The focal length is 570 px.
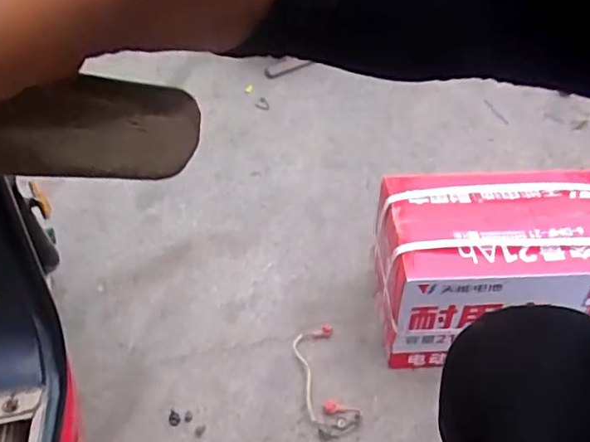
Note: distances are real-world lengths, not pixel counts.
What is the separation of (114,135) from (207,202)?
0.878 meters

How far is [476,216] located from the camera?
749mm

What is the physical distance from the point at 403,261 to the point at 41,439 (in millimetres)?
433

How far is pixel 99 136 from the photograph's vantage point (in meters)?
0.169

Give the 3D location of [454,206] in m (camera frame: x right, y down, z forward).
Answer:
(0.215, -0.020, 0.758)

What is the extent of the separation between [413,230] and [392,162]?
523mm

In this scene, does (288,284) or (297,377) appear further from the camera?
(288,284)

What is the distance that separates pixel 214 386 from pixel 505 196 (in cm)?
48.1

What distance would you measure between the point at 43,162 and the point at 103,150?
0.017 m

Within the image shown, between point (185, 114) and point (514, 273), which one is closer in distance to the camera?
point (185, 114)

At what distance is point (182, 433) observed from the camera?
0.744 m

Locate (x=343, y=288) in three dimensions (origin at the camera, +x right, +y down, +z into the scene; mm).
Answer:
(78, 108, 912)

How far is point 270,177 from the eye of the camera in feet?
3.743

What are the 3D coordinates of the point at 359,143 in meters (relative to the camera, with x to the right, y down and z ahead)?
(0.136, -0.162, 1.190)

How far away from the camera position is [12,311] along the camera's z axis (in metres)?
0.436

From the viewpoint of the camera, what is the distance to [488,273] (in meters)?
0.676

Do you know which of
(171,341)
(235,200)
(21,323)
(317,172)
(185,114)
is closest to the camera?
(185,114)

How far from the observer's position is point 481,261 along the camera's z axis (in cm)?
69.0

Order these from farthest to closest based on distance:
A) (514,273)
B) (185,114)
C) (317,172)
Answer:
1. (317,172)
2. (514,273)
3. (185,114)

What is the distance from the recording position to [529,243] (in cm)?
70.0

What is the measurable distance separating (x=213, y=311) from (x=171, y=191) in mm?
257

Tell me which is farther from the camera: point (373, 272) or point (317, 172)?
point (317, 172)

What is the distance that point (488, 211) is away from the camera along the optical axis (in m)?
0.754
